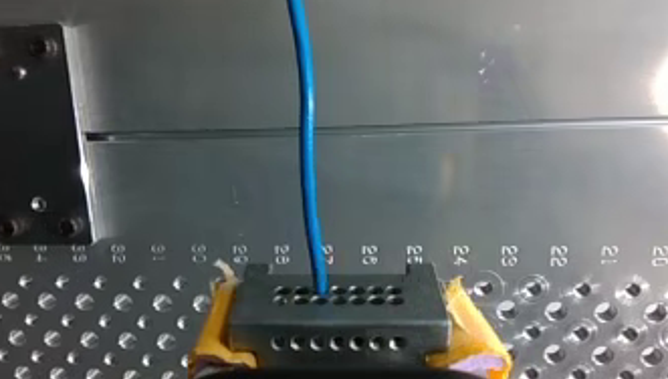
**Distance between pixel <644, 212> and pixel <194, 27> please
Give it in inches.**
8.0in

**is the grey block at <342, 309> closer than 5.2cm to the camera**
no

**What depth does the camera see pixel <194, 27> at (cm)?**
26.2cm

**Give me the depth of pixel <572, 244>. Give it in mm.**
256mm

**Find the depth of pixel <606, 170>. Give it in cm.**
24.9cm

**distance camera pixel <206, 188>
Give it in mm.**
275mm

